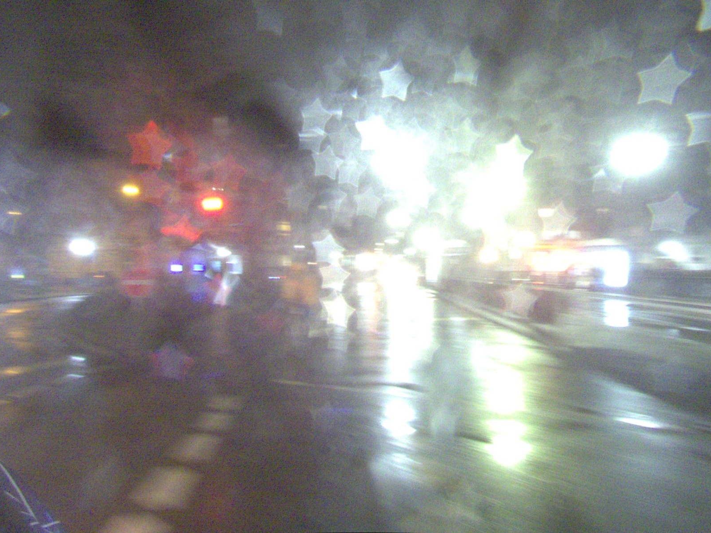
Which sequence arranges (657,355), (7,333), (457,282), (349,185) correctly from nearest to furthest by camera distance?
(657,355) → (7,333) → (457,282) → (349,185)

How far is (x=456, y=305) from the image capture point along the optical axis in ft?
56.0

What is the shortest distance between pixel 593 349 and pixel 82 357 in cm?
954

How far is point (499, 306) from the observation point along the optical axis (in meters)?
12.8

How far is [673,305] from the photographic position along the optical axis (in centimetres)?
1651

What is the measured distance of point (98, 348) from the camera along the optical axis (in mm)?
8970

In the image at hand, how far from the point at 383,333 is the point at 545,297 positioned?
12.1ft

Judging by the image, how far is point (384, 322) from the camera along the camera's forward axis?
13.1 meters

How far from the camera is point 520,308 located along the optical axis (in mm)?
11140

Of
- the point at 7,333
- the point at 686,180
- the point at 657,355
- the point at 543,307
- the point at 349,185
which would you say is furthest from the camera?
the point at 686,180

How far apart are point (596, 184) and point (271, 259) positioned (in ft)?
137

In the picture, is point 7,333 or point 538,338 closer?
point 538,338

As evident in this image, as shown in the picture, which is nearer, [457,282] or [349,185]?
[457,282]

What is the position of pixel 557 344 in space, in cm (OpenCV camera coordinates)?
(376, 141, 814)

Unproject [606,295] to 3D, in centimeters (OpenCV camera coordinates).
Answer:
(1372, 152, 2385)

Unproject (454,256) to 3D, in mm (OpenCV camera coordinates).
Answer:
(6030, -571, 26744)

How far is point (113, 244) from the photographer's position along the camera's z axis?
5566cm

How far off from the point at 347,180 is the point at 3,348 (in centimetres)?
2977

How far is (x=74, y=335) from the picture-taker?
10339 mm

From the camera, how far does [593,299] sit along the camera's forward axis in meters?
22.0

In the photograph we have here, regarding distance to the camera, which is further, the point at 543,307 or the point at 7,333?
the point at 7,333

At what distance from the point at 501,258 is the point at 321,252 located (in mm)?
28779

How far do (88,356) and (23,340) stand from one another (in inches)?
111
